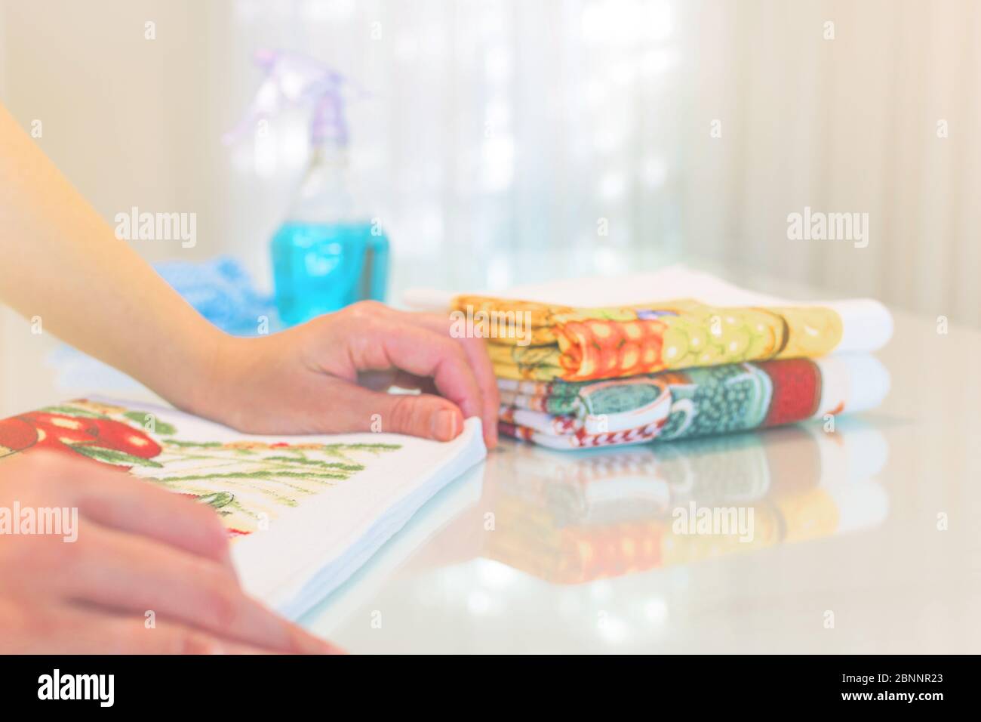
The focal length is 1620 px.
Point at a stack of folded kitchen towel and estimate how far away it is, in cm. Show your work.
Pixel: (675, 358)
Opposite edges: (494, 358), (871, 358)
Size in the image = 871 - 494 = 377 px
Real size: about 22.9 cm
Distance = focal length * real size / size in the image = 1620 * 22.9 / 377 = 98.4 cm
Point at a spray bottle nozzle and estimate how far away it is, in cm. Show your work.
Pixel: (298, 94)
Opposite edges: (257, 91), (366, 94)
Size in the image = sqrt((366 - 257)^2 + (94 - 91)^2) = 109 px
Real size: about 8.8 cm
Distance = focal length * real size / size in the image = 1620 * 8.8 / 109 = 130.8 cm
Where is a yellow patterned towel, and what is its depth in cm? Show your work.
Pixel: (638, 337)
Opposite edges: (456, 331), (842, 334)
Size in the image = sqrt((842 - 456)^2 + (334 - 331)^2) = 386 px
Real size: about 23.2 cm
Distance = focal length * real size / size in the image = 1620 * 23.2 / 386 = 97.4 cm
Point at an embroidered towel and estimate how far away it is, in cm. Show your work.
Pixel: (690, 401)
Opposite edges: (501, 418), (887, 381)
Size in the image = sqrt((887 - 501)^2 + (418 - 381)^2) = 388 px
Real size: about 23.4 cm
Distance = focal length * real size / size in the image = 1620 * 23.4 / 388 = 97.7 cm
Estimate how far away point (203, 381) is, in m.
0.975
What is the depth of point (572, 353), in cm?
93.9
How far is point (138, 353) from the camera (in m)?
0.974
